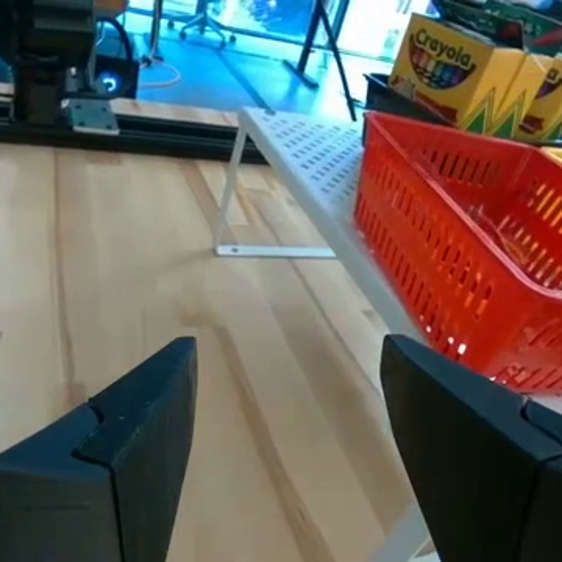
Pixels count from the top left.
### lateral/vertical alignment correction for the box at (469, 77)
5 in right / 2 in up

### Along the approach direction, how far must the gripper still advance to reach the box at (469, 77)?
9 in

